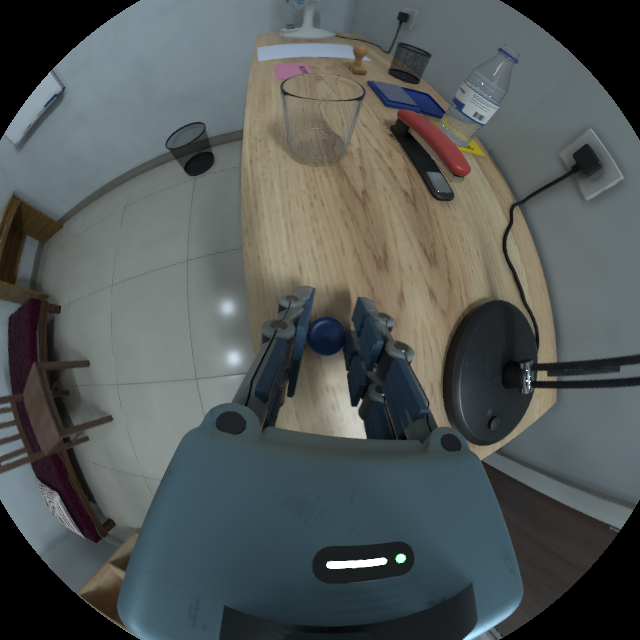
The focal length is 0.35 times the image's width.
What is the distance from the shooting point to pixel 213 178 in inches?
41.33

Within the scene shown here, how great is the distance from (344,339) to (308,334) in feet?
0.09

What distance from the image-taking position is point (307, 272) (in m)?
0.19

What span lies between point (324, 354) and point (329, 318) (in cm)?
2.8

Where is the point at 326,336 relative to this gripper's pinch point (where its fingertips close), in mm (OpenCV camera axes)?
(-2, 3, 20)

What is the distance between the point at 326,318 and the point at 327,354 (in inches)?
1.09

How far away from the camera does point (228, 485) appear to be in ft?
0.10

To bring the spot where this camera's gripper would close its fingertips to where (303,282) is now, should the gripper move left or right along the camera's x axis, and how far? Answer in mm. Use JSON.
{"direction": "left", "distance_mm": 21}

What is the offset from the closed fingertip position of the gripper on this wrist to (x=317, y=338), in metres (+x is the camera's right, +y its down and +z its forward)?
(-0.009, 0.005, 0.020)

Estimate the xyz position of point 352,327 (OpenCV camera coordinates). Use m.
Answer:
(0.028, 0.006, 0.189)

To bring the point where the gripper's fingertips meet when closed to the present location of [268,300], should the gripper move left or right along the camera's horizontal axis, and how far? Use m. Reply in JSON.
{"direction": "left", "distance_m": 0.051}

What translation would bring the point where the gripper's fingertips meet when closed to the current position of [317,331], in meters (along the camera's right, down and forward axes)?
(-0.009, -0.001, 0.020)

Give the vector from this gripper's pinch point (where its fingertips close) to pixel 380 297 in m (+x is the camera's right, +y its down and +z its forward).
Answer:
(0.048, -0.030, 0.046)

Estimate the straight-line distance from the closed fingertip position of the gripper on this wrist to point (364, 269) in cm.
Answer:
8.1

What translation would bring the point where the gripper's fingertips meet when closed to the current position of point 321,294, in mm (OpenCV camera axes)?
(-6, -32, 42)

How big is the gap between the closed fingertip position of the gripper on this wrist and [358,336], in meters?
0.02

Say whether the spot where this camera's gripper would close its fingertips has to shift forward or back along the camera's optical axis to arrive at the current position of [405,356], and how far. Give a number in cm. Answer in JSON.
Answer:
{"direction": "back", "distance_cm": 5.6}

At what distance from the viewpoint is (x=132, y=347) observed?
2.959 ft

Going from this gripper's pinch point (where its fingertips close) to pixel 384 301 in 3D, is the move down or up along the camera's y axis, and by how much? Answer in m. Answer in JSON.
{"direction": "up", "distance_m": 0.026}

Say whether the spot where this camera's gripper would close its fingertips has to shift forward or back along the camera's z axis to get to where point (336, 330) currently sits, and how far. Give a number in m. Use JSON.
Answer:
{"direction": "forward", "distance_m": 0.021}
